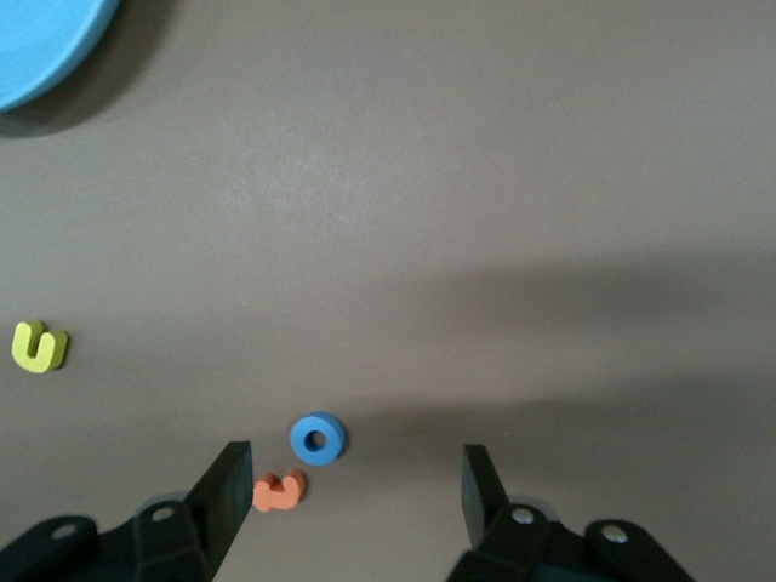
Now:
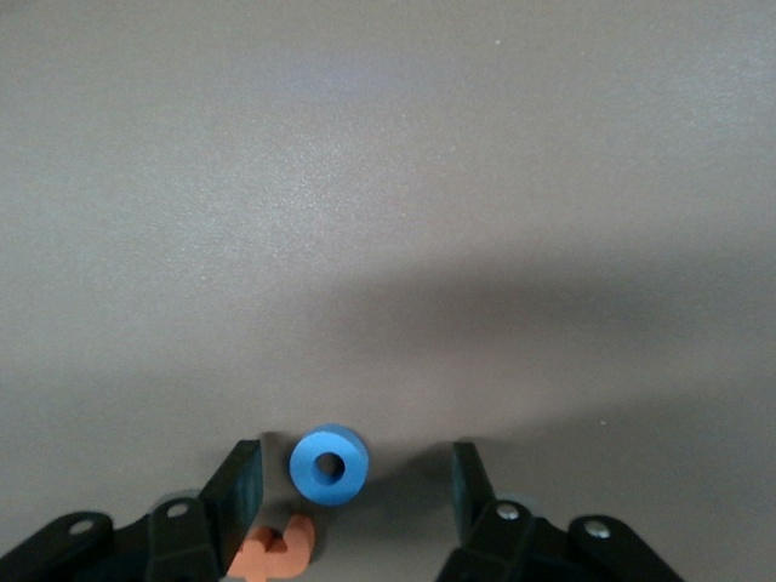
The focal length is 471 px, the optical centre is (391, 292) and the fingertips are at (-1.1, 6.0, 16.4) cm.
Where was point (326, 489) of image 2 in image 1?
[313, 453]
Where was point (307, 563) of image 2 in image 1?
[297, 501]
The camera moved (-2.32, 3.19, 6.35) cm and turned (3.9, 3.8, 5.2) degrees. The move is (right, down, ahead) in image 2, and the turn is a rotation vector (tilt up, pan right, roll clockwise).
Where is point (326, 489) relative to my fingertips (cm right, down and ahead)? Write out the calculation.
Match in image 1: (313, 453)
Lens distortion: small
Without the rotation = (313, 453) rotated by (-3.9, -3.8, -5.2) degrees = (295, 500)
Shift in x = 295 - 326 = -31 px
Pixels from centre = 295 - 391 = -96 px
Depth = (focal length * move right - pixels from centre * move ahead) / shift = (471 * (-2.32) - (-96) * 6.35) / (-31) = (-1092.72 - (-609.6)) / (-31) = -483.12 / (-31) = 15.6 cm
Right of the camera = (x - centre x) * depth / focal length = (326 - 391) * 15.6 / 471 = -2.2 cm
Down from the camera = (y - centre y) * depth / focal length = (489 - 292) * 15.6 / 471 = 6.5 cm
Offset = (right, down, depth) - fingertips = (-2.2, 6.5, 15.6) - (-1.1, 6.0, 16.4) = (-1.1, 0.5, -0.8) cm
Is that point where the fingertips would close? yes
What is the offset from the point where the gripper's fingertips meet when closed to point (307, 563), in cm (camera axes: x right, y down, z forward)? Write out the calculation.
Match in image 1: (297, 501)
Lens distortion: small
Without the rotation = (297, 501) rotated by (-3.9, -3.8, -5.2) degrees = (282, 554)
Shift in x = 282 - 307 = -25 px
Pixels from centre = 282 - 391 = -109 px
Depth = (focal length * move right - pixels from centre * move ahead) / shift = (471 * (-2.32) - (-109) * 6.35) / (-25) = (-1092.72 - (-692.15)) / (-25) = -400.57 / (-25) = 16.0 cm
Right of the camera = (x - centre x) * depth / focal length = (307 - 391) * 16.0 / 471 = -2.9 cm
Down from the camera = (y - centre y) * depth / focal length = (563 - 292) * 16.0 / 471 = 9.2 cm
Offset = (right, down, depth) - fingertips = (-2.9, 9.2, 16.0) - (-1.1, 6.0, 16.4) = (-1.8, 3.2, -0.4) cm
Is that point where the fingertips would close? no
